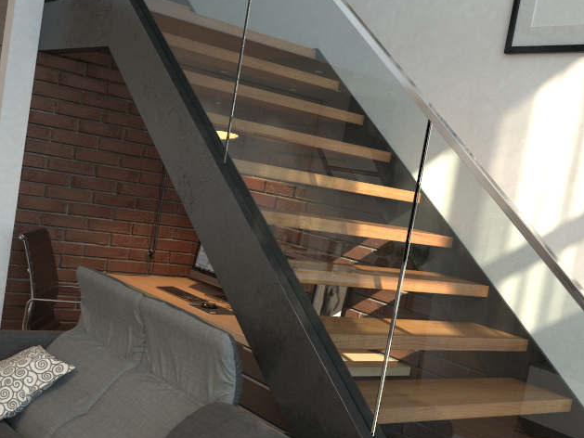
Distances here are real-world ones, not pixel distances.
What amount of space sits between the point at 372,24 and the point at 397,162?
2106 mm

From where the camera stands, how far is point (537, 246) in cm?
200

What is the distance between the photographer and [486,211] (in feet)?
7.05

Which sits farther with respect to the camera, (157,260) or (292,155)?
(157,260)

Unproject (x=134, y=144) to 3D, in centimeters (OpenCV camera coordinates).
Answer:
(-99, -47, 524)

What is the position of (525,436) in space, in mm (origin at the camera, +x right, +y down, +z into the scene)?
(569, 531, 1969)

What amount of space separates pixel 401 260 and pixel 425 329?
22 cm

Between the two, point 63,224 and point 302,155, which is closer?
point 302,155

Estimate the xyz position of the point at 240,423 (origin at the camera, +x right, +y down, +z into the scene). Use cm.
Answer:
(-16, 63, 251)

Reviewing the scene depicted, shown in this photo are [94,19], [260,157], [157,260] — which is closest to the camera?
[260,157]

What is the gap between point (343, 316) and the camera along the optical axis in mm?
2543

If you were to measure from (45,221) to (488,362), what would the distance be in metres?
3.52

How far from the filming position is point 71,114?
4982mm

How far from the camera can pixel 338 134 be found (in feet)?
8.74

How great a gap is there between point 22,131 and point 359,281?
2.99 meters

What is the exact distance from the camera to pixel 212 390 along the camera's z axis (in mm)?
2807

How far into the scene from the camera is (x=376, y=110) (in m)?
2.53

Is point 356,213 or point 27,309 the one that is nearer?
point 356,213

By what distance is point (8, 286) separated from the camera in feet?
16.0

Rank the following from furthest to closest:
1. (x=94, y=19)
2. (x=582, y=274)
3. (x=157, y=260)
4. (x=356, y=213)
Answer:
(x=157, y=260) > (x=94, y=19) > (x=582, y=274) > (x=356, y=213)

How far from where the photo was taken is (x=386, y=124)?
249 cm

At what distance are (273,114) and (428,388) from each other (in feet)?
3.92

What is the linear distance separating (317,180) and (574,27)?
138cm
